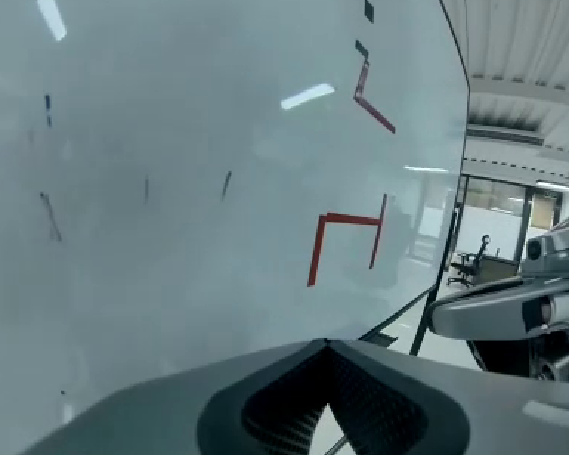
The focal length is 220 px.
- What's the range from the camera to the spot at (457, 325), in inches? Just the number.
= 4.4
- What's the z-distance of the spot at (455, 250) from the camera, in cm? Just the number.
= 414.9
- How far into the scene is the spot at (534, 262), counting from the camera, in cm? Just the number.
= 11.7
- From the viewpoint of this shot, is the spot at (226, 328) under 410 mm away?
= Yes.
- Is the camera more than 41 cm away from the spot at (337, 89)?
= No.
